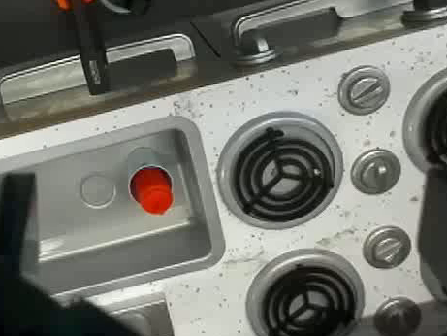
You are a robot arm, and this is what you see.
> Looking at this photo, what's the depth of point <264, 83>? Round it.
74 centimeters
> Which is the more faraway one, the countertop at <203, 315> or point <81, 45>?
the countertop at <203, 315>
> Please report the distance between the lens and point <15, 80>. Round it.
83 centimeters
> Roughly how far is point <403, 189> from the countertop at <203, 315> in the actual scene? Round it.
26 centimeters
